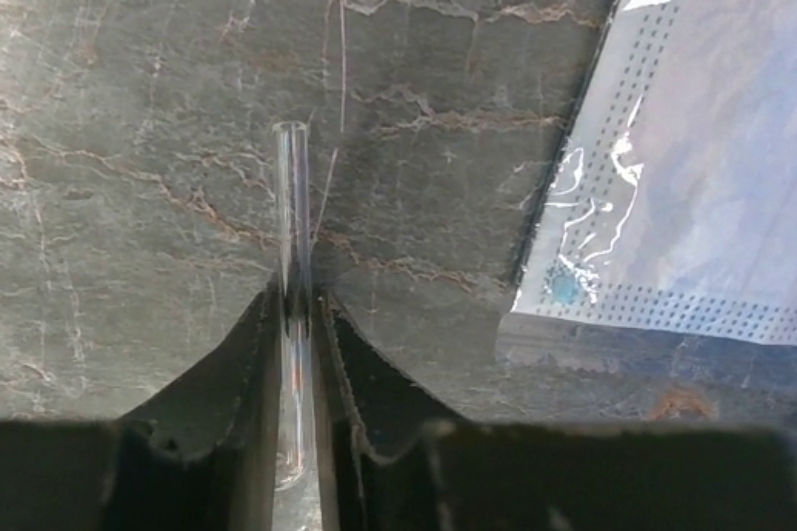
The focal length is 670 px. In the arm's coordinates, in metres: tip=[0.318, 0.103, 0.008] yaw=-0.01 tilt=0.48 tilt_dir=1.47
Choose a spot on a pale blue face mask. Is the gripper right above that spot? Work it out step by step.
Pale blue face mask: pixel (751, 200)
Going straight down, the gripper lands at: (294, 295)
Offset right in the image ≈ 0.099 m
Offset up in the image ≈ 0.023 m
Image right, in the arm's axes = (cos(yaw), sin(yaw)) = (cos(-0.01), sin(-0.01)) = (1.000, -0.010)
Image up, in the arm's axes = (-sin(yaw), cos(yaw)) = (0.010, 1.000)
Move = offset right × image right + offset up × image up = 0.099 × (1.000, -0.010) + 0.023 × (0.010, 1.000) = (0.099, 0.022) m
New position = tip + move = (0.318, 0.103) + (0.099, 0.022) = (0.417, 0.125) m
Distance to move = √(0.099² + 0.022²) = 0.101 m
Lined up (within 0.02 m)? 0.101 ≥ 0.02, so no
